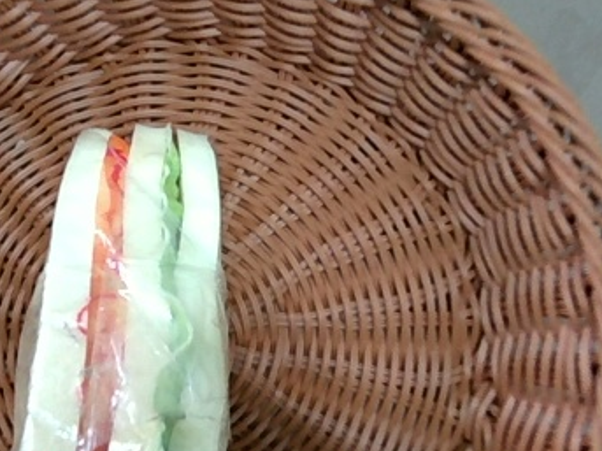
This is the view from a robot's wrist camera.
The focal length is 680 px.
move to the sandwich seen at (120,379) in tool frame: 0.8 cm to the left, 1.7 cm up, 0.1 cm forward
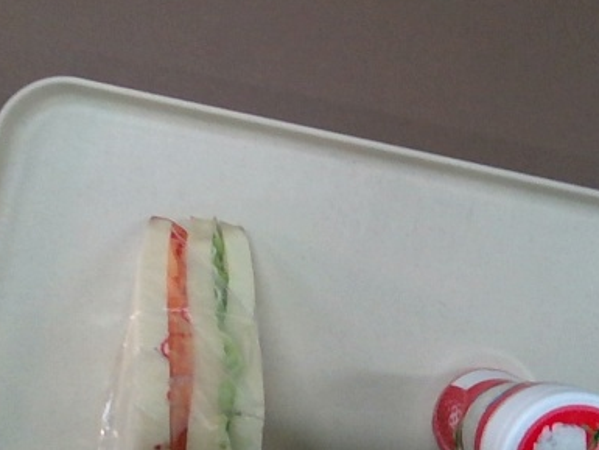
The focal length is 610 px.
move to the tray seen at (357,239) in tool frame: 7.0 cm to the right, 3.5 cm up, 12.9 cm forward
